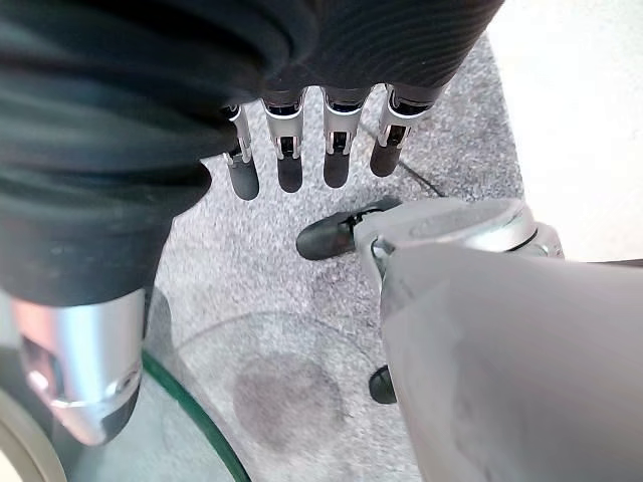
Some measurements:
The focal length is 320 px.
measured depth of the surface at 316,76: 0.074 m.
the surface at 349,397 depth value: 0.625 m.
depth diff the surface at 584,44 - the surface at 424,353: 0.346 m.
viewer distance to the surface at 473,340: 0.119 m.
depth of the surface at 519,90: 0.503 m.
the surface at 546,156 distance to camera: 0.515 m.
